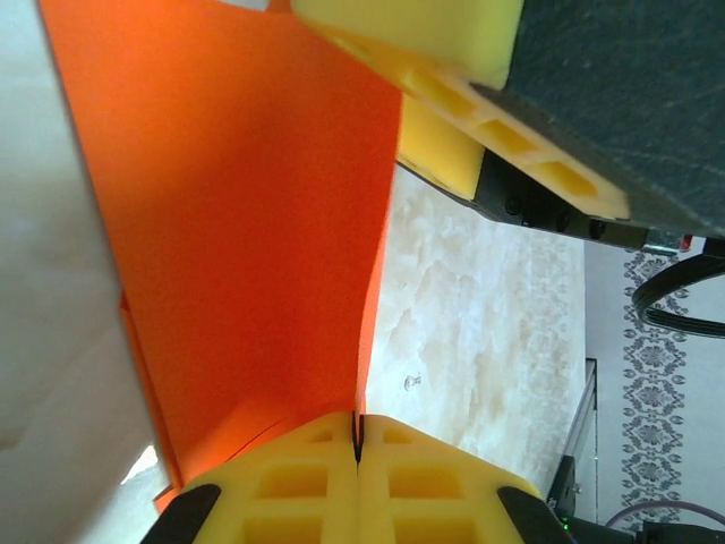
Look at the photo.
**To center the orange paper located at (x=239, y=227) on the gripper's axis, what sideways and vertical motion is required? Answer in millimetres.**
left 29, then up 35

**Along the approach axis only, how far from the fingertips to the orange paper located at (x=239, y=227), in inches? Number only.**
1.3

